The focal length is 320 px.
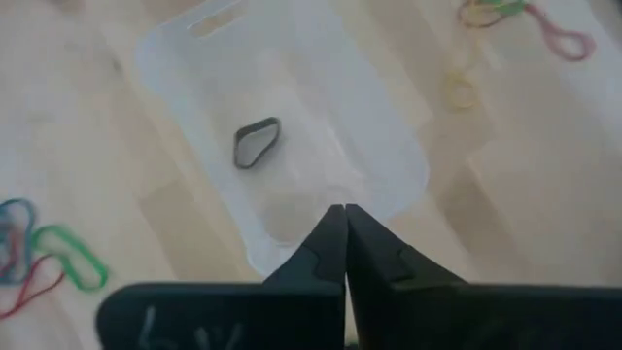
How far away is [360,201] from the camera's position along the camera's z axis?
28.7 cm

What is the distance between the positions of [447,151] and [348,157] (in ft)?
0.32

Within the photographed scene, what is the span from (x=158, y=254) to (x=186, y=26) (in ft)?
0.62

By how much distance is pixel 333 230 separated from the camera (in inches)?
3.37

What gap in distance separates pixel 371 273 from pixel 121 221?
27.7 centimetres

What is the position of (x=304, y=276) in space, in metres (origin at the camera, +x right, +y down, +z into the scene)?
(-0.001, 0.020, 0.062)

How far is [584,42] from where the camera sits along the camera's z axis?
32.1cm

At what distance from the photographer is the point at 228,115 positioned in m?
0.29

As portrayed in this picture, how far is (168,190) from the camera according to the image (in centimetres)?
28.5

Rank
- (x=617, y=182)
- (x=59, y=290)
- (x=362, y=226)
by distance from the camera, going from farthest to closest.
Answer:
(x=617, y=182) > (x=59, y=290) > (x=362, y=226)

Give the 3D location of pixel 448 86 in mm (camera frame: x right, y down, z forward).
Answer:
(137, -86, 309)

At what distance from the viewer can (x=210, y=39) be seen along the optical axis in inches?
12.09

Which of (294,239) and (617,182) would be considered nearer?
(294,239)

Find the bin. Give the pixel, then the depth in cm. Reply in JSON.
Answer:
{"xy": [389, 127], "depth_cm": 30.1}

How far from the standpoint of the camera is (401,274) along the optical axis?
63 millimetres

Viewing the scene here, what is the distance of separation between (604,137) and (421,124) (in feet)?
0.60

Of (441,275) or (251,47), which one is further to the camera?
(251,47)

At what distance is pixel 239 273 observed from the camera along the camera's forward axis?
0.909 ft
